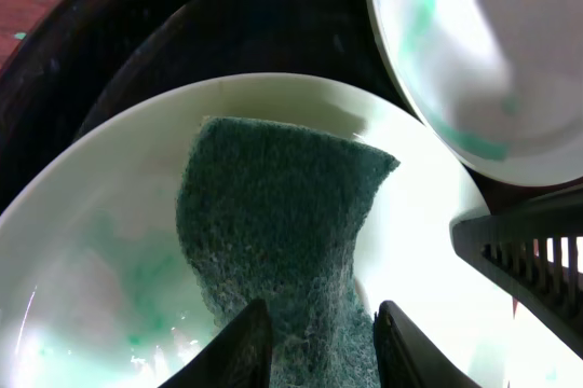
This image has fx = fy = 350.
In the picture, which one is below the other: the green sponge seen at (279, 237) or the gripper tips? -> The gripper tips
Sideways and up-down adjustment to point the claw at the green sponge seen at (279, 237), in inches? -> Left 0.5 inches, up 0.3 inches
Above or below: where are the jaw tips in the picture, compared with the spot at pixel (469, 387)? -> Above
